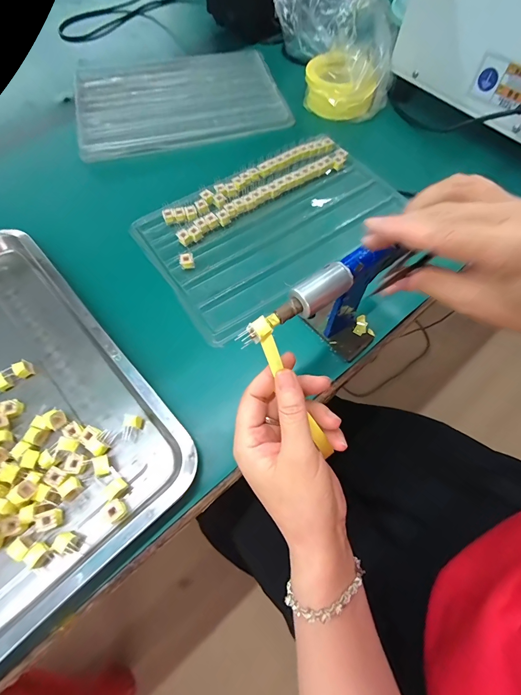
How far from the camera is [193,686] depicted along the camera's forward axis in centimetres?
85.8

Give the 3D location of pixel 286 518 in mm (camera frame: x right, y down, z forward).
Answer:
(17, 114, 218)

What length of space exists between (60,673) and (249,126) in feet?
3.749

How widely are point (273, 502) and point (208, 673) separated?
104.3 centimetres

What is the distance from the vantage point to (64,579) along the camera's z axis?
0.803 ft

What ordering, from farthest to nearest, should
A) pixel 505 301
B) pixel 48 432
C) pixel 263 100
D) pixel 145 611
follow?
pixel 145 611 > pixel 263 100 > pixel 48 432 > pixel 505 301

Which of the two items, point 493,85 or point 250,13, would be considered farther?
point 250,13

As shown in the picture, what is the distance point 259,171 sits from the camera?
0.448 m

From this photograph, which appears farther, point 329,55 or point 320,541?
point 329,55

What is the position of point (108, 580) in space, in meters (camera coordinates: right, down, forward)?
(-0.122, 0.186, 0.261)

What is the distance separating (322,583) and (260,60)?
2.397 ft

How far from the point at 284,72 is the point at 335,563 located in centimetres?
77.5

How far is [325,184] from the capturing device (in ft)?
1.508

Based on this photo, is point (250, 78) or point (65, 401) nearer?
point (65, 401)

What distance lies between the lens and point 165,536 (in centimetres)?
28.4

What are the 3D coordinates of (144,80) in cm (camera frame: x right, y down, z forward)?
(-19.3, -44.5, 54.5)

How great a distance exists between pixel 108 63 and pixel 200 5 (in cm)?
26.4

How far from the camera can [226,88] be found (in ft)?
1.729

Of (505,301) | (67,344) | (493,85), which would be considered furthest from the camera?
(493,85)

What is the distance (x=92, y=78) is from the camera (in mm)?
540

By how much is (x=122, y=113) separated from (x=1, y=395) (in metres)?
0.449

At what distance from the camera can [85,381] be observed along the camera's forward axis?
33.3 cm

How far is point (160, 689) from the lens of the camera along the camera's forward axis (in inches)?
31.75
